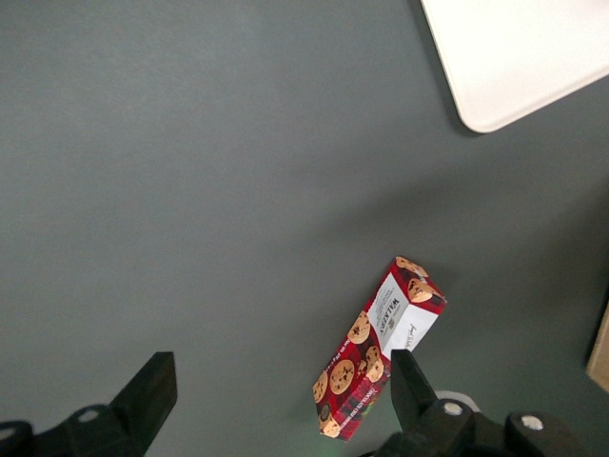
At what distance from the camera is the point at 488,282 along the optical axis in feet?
1.651

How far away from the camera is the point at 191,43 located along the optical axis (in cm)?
37.6

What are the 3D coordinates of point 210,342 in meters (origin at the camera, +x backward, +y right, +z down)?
(-0.506, -0.133, 0.149)

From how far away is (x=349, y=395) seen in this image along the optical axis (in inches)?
17.83

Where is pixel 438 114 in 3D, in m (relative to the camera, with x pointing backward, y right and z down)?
(-0.419, 0.149, -0.135)

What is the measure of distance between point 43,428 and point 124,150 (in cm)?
44.0

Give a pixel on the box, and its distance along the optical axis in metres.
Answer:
(381, 347), 0.436 metres

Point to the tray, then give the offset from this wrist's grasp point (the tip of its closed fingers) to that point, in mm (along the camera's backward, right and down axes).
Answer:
(495,109), offset (-257, 228, -195)

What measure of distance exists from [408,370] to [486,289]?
0.438 meters

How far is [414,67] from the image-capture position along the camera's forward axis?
399 millimetres

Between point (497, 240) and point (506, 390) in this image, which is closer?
point (497, 240)

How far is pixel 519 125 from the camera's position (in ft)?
1.408

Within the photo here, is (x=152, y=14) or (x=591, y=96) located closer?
(x=152, y=14)

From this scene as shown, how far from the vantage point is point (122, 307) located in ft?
1.569

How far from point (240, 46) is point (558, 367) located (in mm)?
635

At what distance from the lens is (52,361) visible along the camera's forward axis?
1.639 ft

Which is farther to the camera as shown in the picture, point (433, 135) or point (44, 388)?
point (44, 388)

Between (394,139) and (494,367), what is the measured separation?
0.384 meters

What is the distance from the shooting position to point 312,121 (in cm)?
41.2
